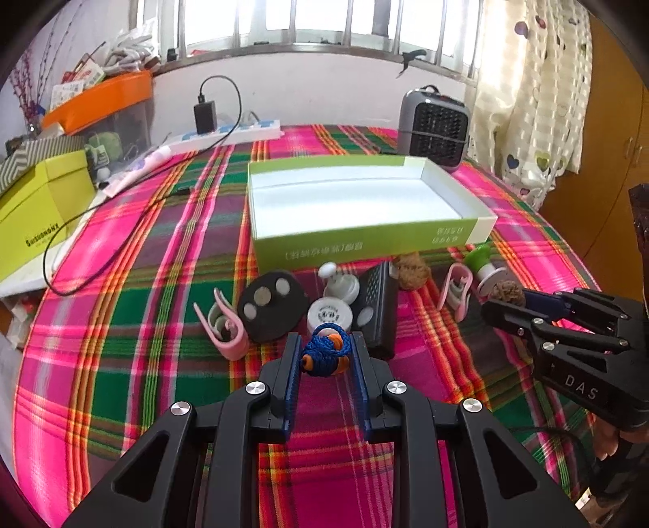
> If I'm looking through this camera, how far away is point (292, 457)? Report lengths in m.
0.104 metres.
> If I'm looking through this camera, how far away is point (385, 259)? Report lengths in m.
0.205 metres.
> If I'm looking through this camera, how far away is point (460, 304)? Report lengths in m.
0.162 metres.
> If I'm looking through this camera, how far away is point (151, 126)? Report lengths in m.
0.456 metres.
